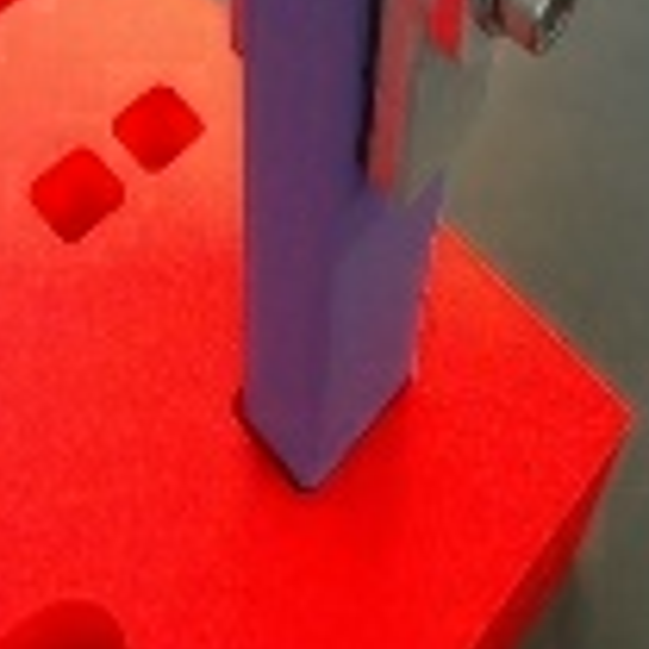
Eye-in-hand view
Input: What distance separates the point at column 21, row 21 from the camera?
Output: approximately 10.0 in
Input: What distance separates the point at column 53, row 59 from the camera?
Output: approximately 9.8 in
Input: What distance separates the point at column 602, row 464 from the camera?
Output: approximately 8.2 in
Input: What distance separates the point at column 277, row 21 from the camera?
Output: approximately 5.3 in
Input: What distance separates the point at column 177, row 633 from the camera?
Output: approximately 7.2 in
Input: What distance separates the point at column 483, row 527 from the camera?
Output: approximately 7.7 in
